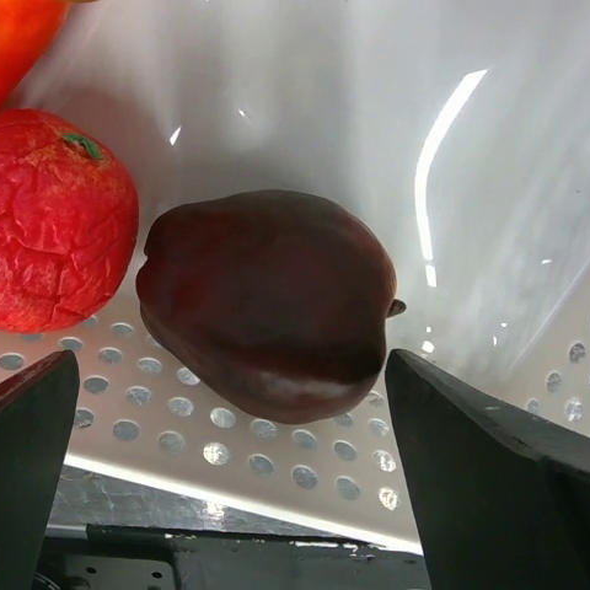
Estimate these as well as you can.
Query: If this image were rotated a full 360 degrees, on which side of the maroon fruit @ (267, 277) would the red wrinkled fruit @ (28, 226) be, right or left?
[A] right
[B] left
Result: B
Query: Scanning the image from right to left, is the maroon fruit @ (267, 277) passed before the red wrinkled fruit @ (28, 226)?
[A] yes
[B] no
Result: A
